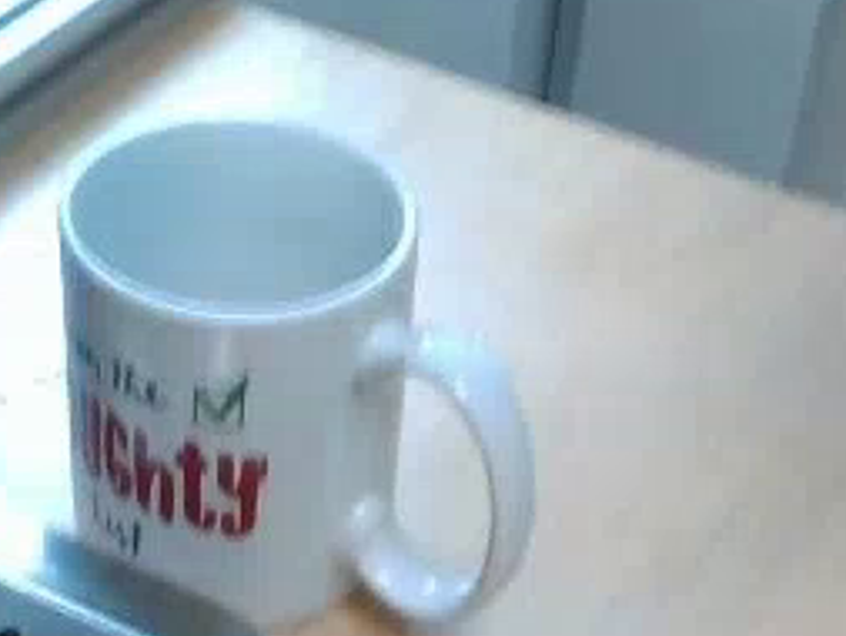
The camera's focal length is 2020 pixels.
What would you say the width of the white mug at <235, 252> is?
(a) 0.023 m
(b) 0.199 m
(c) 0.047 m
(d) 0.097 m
d

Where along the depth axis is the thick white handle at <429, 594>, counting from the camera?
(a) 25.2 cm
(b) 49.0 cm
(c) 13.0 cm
b

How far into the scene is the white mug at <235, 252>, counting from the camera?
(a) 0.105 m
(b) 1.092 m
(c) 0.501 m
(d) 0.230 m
c

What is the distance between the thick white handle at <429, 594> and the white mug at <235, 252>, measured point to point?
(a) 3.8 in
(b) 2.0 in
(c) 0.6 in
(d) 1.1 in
a

